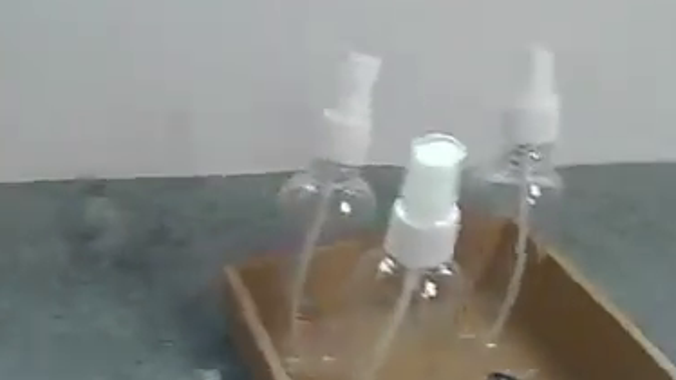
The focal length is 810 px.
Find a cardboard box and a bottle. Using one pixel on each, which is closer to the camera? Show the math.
Cardboard box: pixel (599, 377), depth ≈ 35.7 cm
Bottle: pixel (329, 199), depth ≈ 31.9 cm
Comparison: 31.9 < 35.7
Answer: bottle
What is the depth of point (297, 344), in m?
0.38
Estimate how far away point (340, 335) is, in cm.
39.0
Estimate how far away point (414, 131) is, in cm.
50.1
